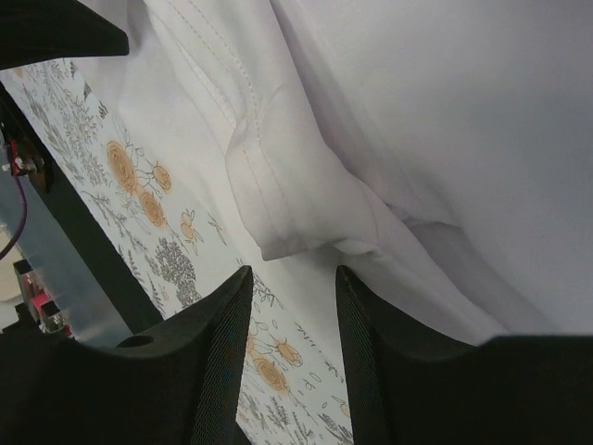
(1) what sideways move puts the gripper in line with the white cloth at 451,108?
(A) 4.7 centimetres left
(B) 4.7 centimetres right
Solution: B
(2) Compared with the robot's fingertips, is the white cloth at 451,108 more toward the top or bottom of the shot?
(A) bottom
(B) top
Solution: B
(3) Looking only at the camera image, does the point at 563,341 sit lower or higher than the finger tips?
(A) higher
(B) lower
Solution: B
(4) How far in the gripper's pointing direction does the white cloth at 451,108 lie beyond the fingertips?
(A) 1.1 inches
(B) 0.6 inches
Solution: B
